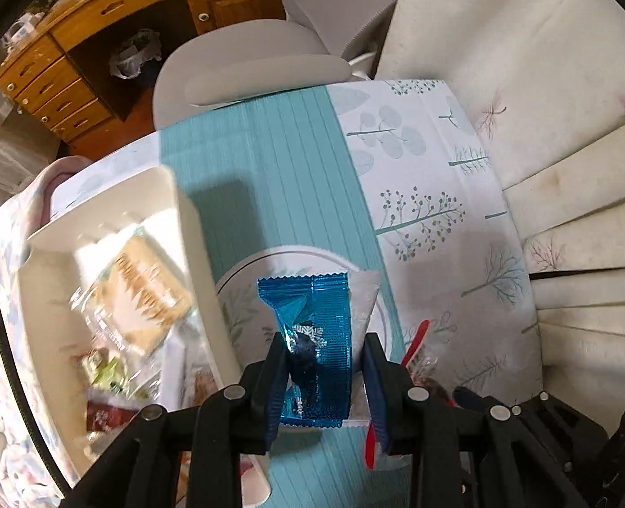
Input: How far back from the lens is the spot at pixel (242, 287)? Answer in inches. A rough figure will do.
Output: 11 inches
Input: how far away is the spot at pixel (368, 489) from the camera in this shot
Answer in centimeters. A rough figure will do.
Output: 25 centimeters
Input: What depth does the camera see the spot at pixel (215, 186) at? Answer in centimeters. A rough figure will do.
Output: 30 centimeters
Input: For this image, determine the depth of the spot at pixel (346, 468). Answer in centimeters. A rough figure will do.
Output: 26 centimeters
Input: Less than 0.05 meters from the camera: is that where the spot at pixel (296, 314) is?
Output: No
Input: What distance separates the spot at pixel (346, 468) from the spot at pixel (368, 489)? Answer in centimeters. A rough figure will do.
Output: 5 centimeters
